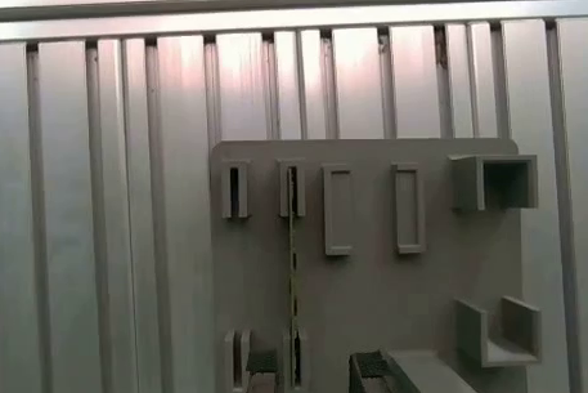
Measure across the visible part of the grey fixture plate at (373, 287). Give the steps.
True size ≈ 19.0 cm
Edge pixels: (215, 306), (501, 302)
Size in the image = √((501 - 215)² + (306 - 302)²) = 286 px
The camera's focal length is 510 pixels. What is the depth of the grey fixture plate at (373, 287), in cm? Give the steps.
Distance from the camera = focal length × true size / size in the image = 510 × 19.0 / 286 = 33.9 cm
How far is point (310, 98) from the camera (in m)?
0.347
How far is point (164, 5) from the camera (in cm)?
34.5
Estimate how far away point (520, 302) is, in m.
0.324
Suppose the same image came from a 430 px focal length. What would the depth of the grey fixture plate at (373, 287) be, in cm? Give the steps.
Distance from the camera = focal length × true size / size in the image = 430 × 19.0 / 286 = 28.6 cm
